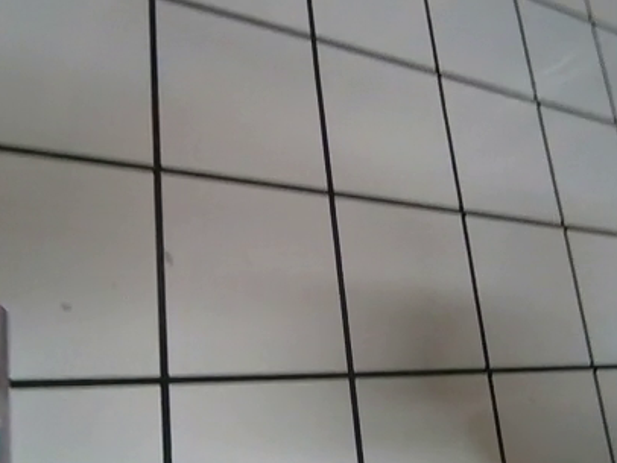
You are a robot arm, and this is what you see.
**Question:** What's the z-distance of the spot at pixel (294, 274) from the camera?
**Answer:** about 12.1 in

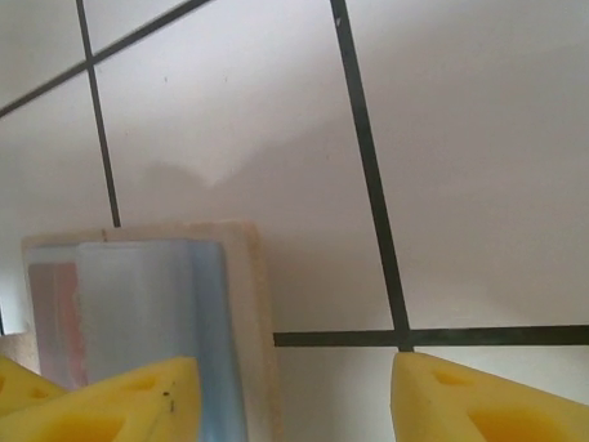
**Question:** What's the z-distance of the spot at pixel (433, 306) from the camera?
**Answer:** about 4.6 in

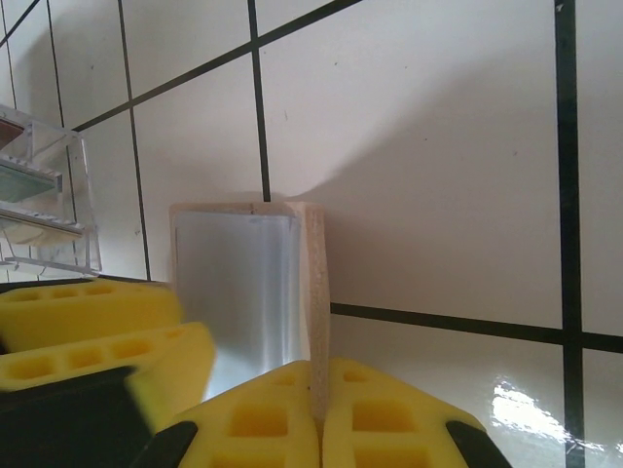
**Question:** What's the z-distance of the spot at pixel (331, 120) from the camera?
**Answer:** about 5.0 in

